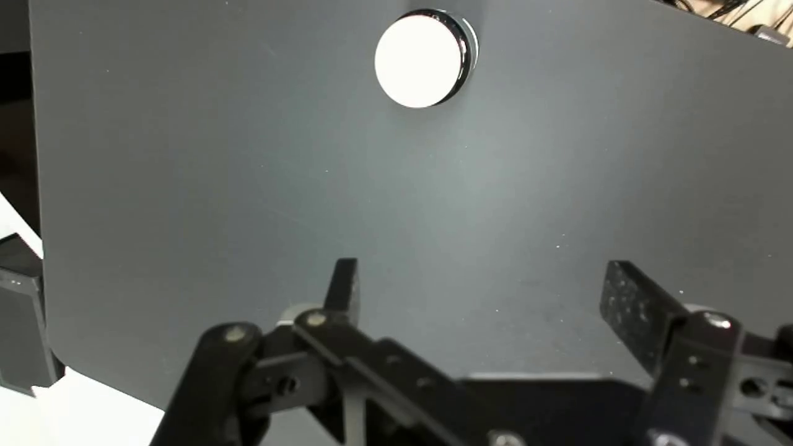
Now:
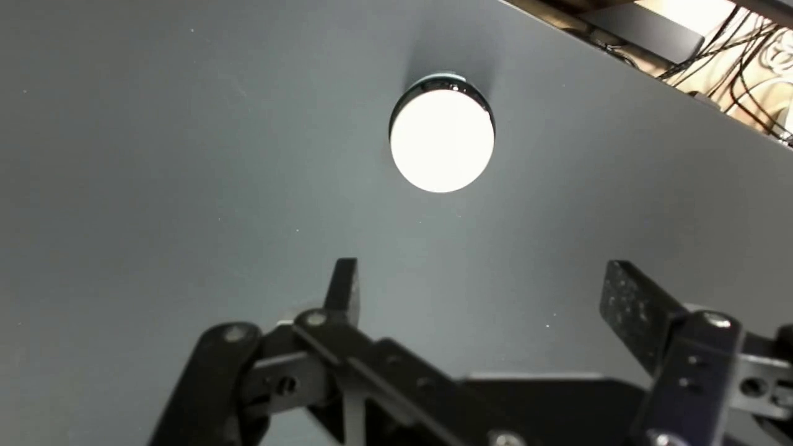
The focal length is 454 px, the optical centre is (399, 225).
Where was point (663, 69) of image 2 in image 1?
[719, 4]
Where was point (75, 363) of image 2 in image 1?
[161, 298]
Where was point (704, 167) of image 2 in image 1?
[695, 75]
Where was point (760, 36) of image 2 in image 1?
out of view
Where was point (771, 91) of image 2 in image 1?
out of view
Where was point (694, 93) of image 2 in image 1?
[756, 28]
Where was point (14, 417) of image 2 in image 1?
[120, 346]
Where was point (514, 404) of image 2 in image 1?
on the gripper
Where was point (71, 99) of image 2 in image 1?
[138, 71]
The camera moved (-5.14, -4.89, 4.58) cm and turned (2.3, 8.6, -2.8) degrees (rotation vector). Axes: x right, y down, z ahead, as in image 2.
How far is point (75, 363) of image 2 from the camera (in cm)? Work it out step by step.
In image 1: (161, 298)
Lens distortion: small
Corrected for the turn = (161, 298) rotated by (-2.3, -8.6, 2.8) degrees = (59, 310)
Shift in y = 310 − 363 = -53 px
Pixels from centre = 310 − 225 = 85 px
Depth = (focal length × move down − pixels from centre × move ahead) ÷ shift = (454 × (-4.89) − 85 × 4.58) ÷ (-53) = (-2220.06 − 389.3) ÷ (-53) = -2609.36 ÷ (-53) = 49.2 cm
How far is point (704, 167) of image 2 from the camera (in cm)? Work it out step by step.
In image 1: (695, 75)
Lens distortion: small
Corrected for the turn = (695, 75) rotated by (-2.3, -8.6, 2.8) degrees = (609, 118)
Shift in x = 609 − 704 = -95 px
Pixels from centre = 609 − 399 = 210 px
Depth = (focal length × move right − pixels from centre × move ahead) ÷ shift = (454 × (-5.14) − 210 × 4.58) ÷ (-95) = (-2333.56 − 961.8) ÷ (-95) = -3295.36 ÷ (-95) = 34.7 cm
